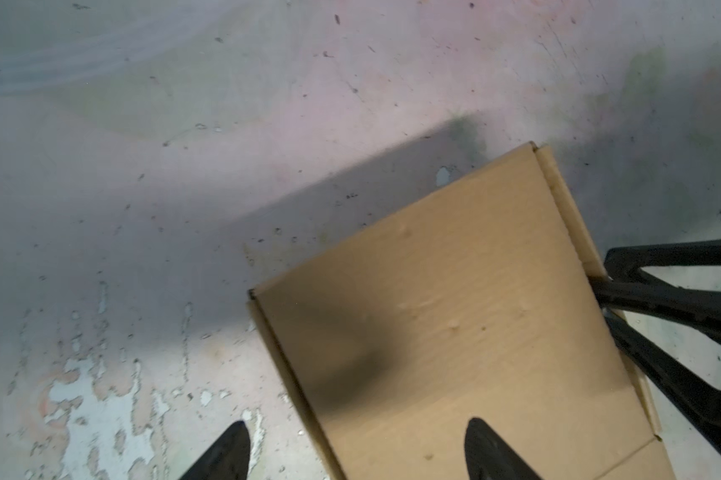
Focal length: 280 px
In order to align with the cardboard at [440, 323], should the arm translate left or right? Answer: right
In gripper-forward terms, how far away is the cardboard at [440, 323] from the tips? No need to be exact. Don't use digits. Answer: four centimetres
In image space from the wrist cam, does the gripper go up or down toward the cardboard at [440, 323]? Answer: up
